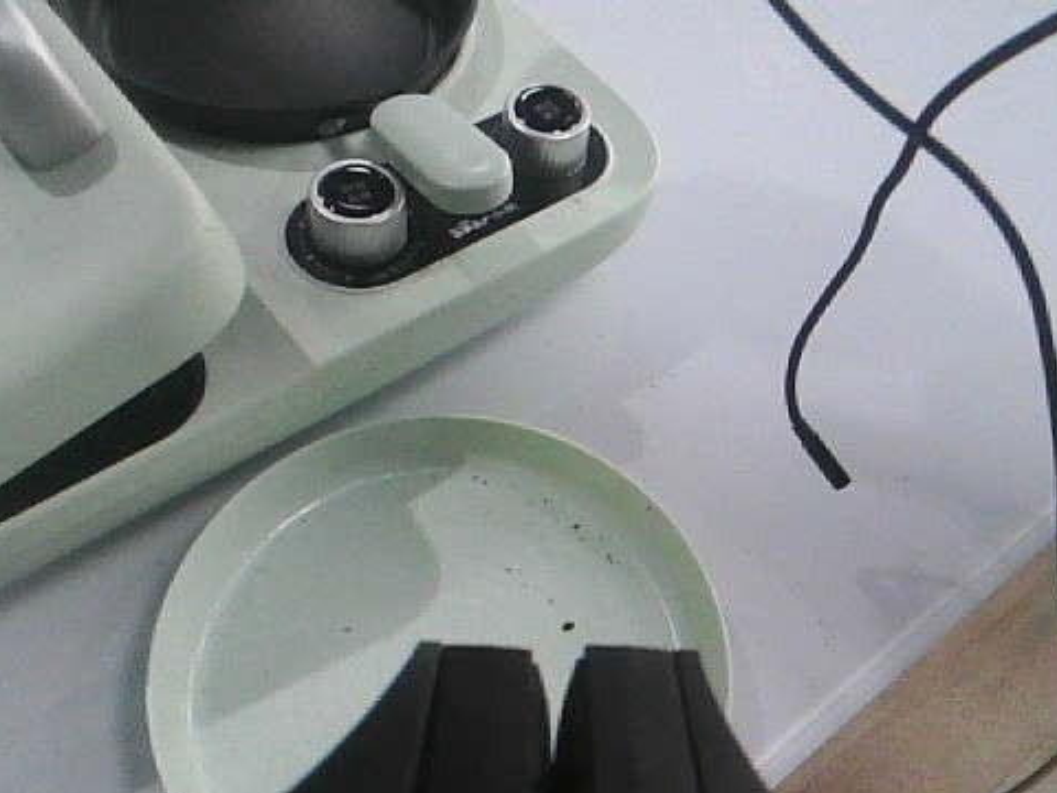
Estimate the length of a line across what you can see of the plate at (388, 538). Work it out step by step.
True span ≈ 18.2 cm
Edges: (148, 675), (674, 529)
Span in the image = √((674 − 148)² + (675 − 529)²) = 546 px
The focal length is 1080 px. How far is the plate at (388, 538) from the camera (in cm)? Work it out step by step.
Distance from the camera = focal length × true span ÷ span in the image = 1080 × 18.2 ÷ 546 = 36.0 cm
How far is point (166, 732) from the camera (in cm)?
32.9
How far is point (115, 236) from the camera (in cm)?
29.1
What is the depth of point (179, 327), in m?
0.301
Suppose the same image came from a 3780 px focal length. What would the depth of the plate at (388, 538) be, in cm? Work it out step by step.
Distance from the camera = focal length × true span ÷ span in the image = 3780 × 18.2 ÷ 546 = 126.0 cm
